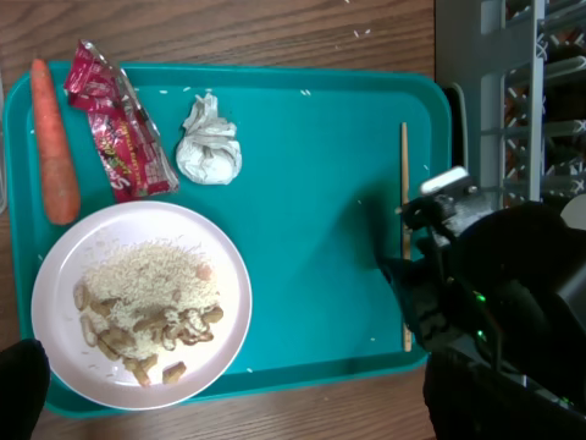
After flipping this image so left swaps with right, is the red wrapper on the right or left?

right

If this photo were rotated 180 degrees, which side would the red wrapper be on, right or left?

right

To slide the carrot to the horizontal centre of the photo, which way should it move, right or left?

right

